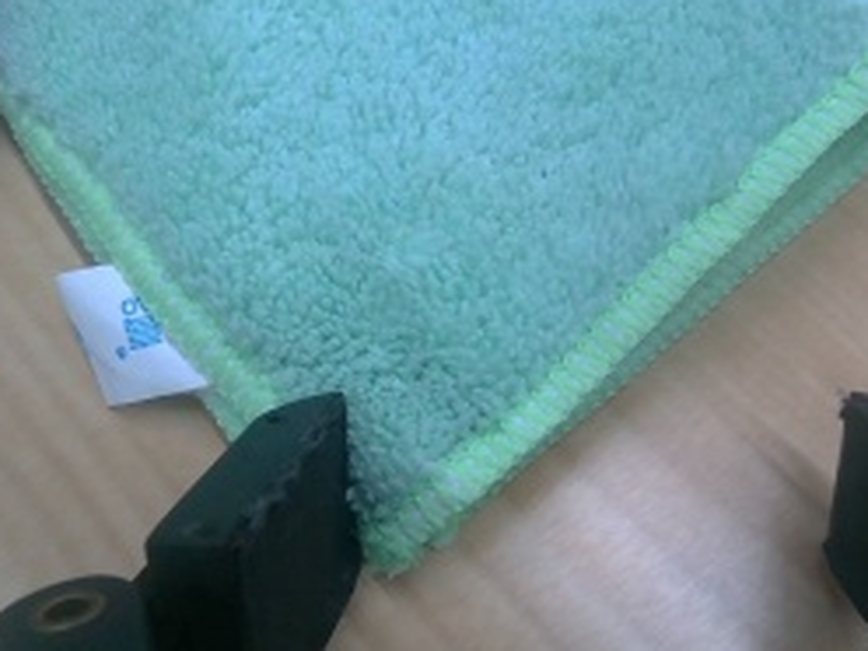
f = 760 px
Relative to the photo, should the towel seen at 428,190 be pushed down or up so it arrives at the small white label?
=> Down.
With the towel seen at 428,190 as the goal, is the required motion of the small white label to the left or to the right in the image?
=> Right.
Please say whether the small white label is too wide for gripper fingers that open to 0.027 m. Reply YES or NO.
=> NO.
